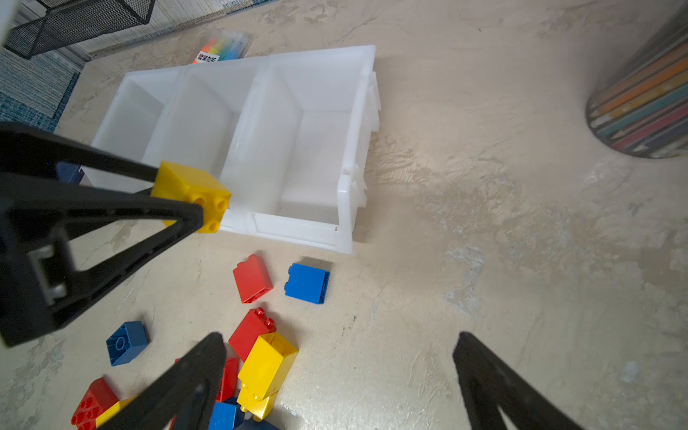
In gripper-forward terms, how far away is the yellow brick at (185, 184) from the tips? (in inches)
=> Something like 3 inches.
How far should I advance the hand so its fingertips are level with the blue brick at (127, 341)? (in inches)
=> 5 inches.
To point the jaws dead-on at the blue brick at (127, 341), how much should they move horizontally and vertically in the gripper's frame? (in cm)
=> It's 25 centimetres to the left and 17 centimetres down in the gripper's frame.
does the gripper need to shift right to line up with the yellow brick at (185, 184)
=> No
